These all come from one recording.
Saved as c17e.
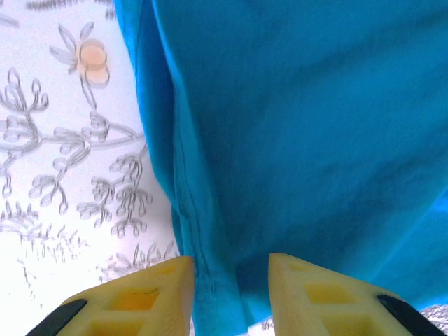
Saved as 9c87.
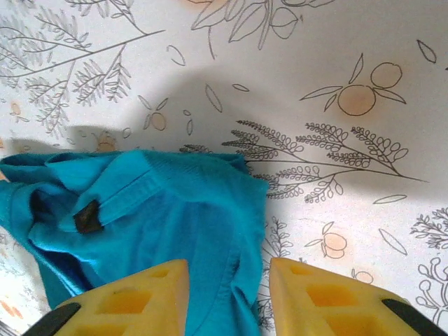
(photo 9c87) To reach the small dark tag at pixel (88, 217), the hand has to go left.
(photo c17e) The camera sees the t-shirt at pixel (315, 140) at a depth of 119 millimetres.
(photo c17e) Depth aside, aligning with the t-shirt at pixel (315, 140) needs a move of 37 millimetres to the right and 31 millimetres up.
